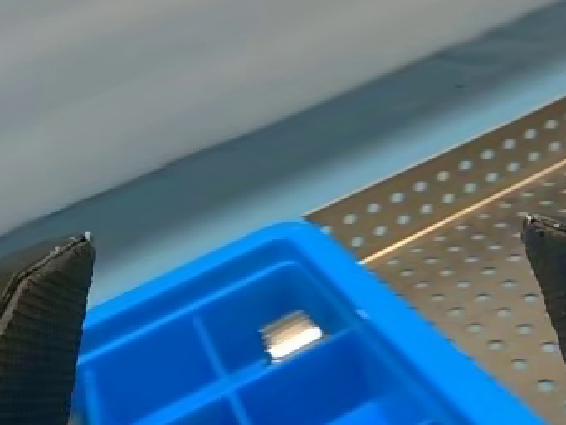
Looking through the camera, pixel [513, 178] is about 45.6 cm away.
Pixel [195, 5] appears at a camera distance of 57.0 cm.
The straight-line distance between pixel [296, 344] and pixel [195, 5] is 37.7 cm.
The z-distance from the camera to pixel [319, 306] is 29.9 cm.
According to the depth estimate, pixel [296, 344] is 29.3 cm from the camera.
